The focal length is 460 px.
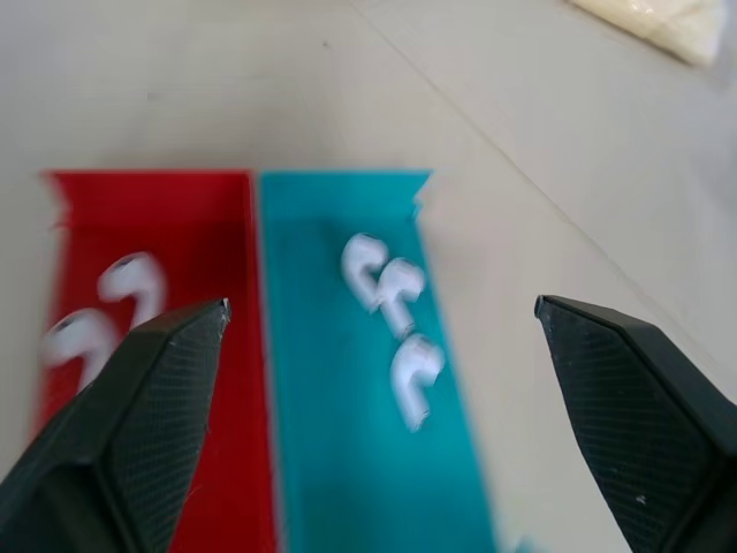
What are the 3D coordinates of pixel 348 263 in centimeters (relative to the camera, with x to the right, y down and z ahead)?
(-0.6, -0.5, 20.4)

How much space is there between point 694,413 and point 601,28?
16.90 inches

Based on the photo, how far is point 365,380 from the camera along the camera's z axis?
18.6 cm

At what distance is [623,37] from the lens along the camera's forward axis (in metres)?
0.383

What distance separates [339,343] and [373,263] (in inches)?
1.60

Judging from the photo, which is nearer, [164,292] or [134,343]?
[134,343]

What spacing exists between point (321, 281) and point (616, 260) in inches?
6.91

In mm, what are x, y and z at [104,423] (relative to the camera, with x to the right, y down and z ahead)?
(-33, 19, 57)

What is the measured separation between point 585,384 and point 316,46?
0.281 m

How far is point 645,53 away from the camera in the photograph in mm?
378

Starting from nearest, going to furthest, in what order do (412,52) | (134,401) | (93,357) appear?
(134,401)
(93,357)
(412,52)

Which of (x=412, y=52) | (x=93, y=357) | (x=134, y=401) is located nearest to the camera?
(x=134, y=401)

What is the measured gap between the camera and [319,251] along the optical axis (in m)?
0.210

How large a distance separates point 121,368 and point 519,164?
0.874 ft

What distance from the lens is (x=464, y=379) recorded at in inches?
7.82

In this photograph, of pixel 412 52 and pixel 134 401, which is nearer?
pixel 134 401

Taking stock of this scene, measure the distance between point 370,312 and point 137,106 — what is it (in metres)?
0.168

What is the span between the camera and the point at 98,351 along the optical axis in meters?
0.165

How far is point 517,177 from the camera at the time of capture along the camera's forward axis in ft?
0.901

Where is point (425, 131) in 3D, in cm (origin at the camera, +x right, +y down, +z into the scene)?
(3.9, -8.8, 27.8)

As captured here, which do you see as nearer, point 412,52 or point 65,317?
point 65,317

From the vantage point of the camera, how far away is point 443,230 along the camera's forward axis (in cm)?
24.2

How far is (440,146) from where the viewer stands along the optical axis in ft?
0.899
